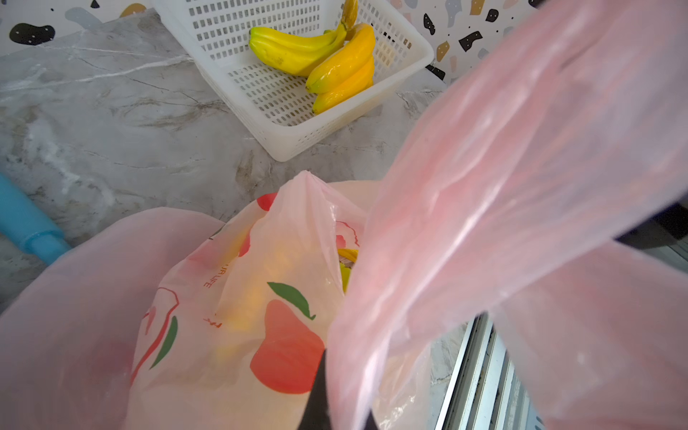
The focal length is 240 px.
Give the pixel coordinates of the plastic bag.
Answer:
(484,186)

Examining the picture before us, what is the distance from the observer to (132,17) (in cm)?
39.0

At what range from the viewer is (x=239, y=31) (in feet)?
1.260

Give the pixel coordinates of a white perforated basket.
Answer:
[409, 67]

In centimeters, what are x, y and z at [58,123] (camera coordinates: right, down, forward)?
(-34.7, -11.7, 29.7)

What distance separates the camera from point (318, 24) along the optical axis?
47.8 cm

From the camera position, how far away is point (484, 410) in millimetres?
314

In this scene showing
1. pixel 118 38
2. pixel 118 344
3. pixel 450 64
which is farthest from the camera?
pixel 450 64

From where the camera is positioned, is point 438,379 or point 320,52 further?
point 320,52

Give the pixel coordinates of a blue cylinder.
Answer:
(22, 219)

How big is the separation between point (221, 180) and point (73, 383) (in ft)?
0.769

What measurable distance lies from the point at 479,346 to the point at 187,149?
487 millimetres

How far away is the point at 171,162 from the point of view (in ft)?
1.048

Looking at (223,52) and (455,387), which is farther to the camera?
(223,52)

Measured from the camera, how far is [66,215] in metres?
0.263

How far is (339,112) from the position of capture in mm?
297

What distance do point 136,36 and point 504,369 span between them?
72.9cm

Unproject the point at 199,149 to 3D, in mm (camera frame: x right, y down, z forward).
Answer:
(-197, -97, 337)

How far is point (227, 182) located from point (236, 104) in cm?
10.9

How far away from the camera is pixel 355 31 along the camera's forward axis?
386 millimetres
